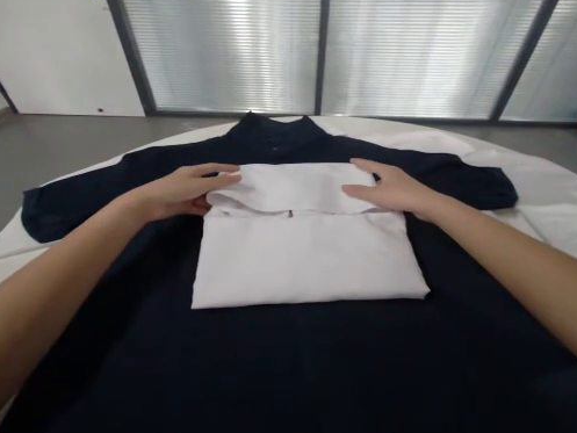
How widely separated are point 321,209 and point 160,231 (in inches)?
7.50

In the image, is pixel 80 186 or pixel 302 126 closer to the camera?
pixel 80 186

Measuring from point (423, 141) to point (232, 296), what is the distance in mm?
446

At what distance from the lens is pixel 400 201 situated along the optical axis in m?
0.41

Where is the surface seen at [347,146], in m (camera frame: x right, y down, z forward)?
(0.099, -0.155, 0.594)

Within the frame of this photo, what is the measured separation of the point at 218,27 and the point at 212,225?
12.764ft

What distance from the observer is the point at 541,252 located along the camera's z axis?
297mm

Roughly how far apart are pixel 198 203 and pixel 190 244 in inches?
2.71

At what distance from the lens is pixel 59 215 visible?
0.49 m

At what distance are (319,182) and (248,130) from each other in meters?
0.23

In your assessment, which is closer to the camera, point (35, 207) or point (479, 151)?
point (35, 207)

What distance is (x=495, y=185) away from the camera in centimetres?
51.2

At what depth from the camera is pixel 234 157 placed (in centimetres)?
57.0

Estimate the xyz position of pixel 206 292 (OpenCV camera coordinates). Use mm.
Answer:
(-77, 90, 369)

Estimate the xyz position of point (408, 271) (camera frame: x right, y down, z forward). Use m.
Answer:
(0.115, 0.067, 0.373)

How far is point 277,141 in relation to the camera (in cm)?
60.4

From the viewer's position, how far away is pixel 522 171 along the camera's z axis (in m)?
0.55

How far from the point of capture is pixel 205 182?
0.42 meters

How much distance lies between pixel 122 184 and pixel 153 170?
0.05m

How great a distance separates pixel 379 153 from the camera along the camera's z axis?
57.1 centimetres
